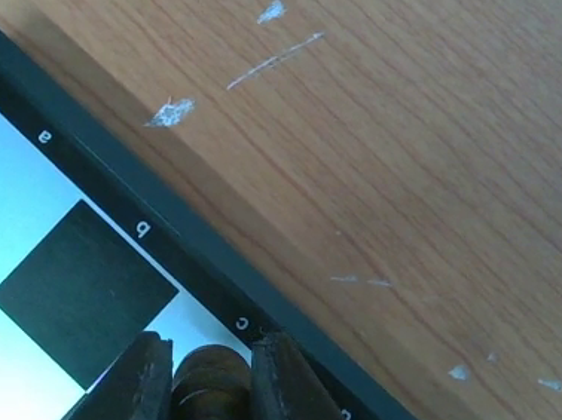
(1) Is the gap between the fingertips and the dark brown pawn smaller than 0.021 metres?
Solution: Yep.
